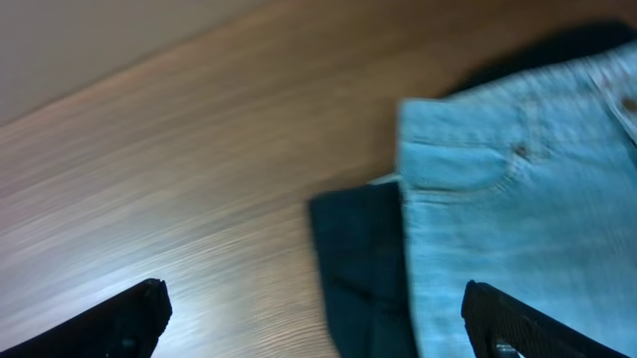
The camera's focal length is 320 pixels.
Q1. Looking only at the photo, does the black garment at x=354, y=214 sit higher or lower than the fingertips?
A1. higher

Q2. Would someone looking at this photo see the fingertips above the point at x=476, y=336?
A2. yes

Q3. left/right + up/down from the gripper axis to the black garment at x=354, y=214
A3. 0.033 m to the right, 0.075 m down

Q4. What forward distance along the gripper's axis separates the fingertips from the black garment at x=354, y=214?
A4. ~0.172 m

